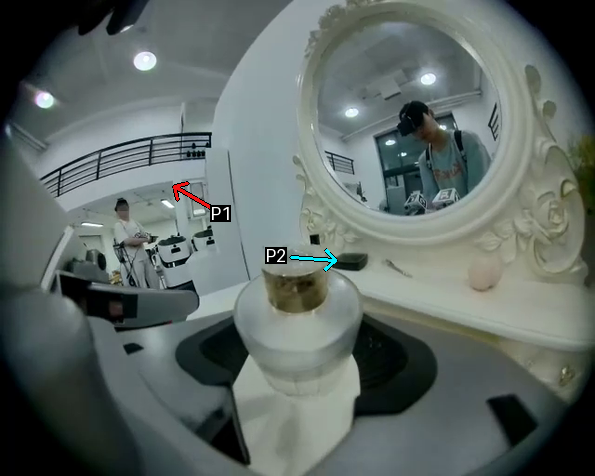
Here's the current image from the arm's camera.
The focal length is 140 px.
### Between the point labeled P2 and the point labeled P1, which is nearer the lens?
The point labeled P2

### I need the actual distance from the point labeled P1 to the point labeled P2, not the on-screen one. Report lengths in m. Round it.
3.56 m

